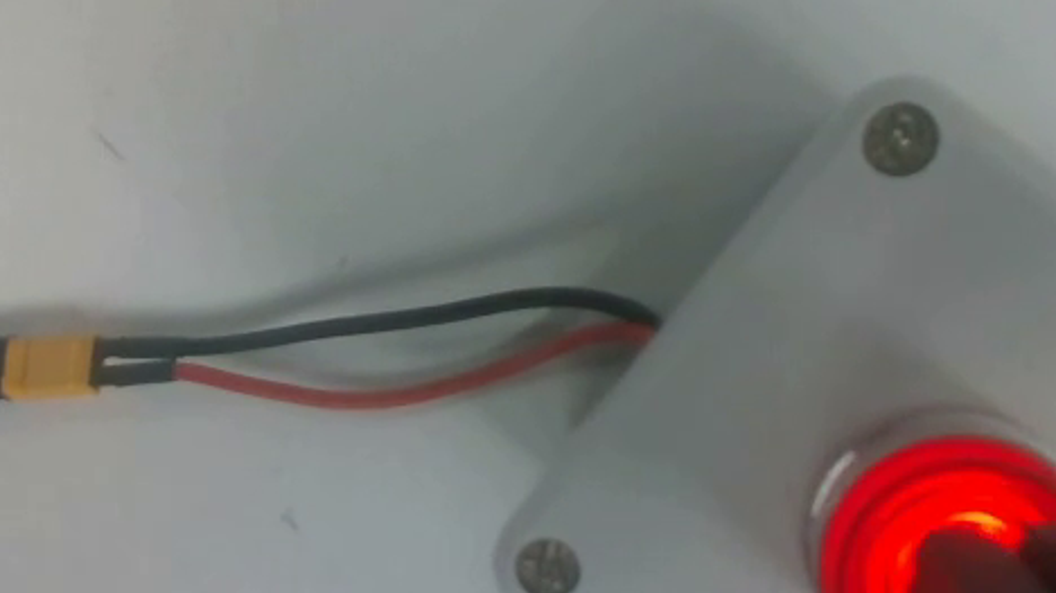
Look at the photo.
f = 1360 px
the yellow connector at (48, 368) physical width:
1.1 cm
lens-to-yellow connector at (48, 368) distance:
23.4 cm
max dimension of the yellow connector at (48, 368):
1.5 cm
